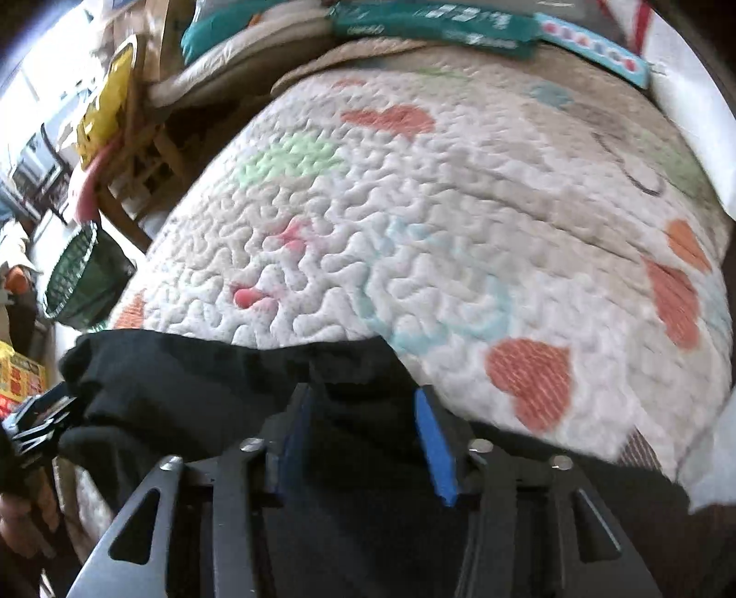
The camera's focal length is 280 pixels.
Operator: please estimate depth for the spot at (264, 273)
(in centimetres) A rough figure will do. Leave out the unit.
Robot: 18
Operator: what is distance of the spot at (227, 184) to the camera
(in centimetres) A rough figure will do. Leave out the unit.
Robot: 22
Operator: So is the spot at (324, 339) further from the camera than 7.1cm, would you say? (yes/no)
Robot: yes
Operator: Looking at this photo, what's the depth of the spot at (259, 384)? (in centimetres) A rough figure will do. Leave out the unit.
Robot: 17
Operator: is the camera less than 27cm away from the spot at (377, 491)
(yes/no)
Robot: yes
